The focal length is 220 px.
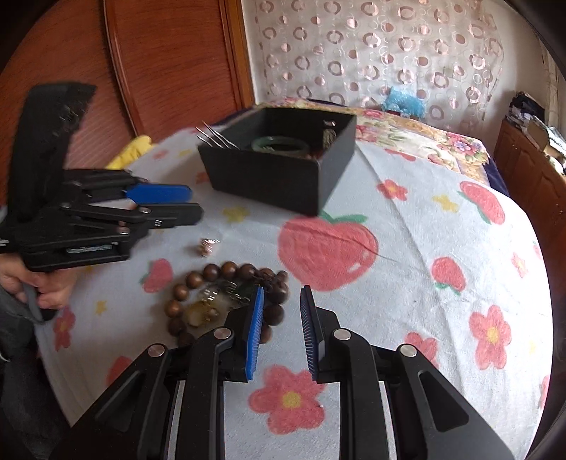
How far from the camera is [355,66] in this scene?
1.363 m

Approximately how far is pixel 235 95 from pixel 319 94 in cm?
100.4

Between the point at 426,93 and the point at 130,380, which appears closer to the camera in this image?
the point at 130,380

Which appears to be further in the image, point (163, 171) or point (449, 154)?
point (449, 154)

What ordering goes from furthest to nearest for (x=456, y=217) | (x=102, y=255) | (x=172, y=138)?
(x=172, y=138) > (x=456, y=217) > (x=102, y=255)

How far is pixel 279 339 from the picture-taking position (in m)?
0.123

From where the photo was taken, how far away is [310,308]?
0.097 metres

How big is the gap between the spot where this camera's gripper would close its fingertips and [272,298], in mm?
7

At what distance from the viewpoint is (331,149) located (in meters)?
0.160

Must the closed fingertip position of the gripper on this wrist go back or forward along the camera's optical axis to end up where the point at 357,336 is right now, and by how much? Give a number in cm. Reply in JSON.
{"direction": "back", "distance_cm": 5.3}

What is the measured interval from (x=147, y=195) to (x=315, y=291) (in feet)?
0.509

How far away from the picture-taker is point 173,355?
6.5 cm

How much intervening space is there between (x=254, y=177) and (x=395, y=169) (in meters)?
0.170

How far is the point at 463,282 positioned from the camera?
0.127m

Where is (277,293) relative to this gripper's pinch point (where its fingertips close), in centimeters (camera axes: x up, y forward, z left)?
(0.3, 0.1, 0.4)

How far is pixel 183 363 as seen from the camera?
62mm

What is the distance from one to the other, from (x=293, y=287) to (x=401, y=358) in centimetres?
9.3

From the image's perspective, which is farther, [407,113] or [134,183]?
[407,113]

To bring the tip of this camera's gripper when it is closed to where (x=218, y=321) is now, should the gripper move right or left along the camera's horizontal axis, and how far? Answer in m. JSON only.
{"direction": "left", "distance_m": 0.043}

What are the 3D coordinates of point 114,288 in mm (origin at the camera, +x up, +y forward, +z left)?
(-47, 157, 158)

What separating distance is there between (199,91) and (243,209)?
1079 mm

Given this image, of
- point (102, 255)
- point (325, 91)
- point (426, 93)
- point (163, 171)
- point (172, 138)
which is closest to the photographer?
point (102, 255)

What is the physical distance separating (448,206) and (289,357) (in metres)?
0.213

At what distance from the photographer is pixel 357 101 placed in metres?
1.610

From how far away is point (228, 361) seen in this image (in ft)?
0.209

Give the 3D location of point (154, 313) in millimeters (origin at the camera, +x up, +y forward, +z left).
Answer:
(-58, 140, 98)

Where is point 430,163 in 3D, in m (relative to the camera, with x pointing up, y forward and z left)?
(0.104, 0.236, -0.204)
